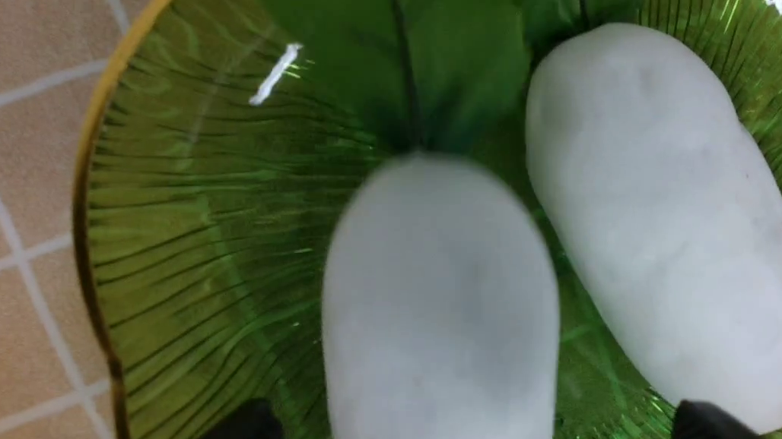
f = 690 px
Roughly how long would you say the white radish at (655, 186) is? roughly 5 inches
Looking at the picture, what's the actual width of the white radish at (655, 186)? roughly 2 inches
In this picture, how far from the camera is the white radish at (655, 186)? roughly 6 inches
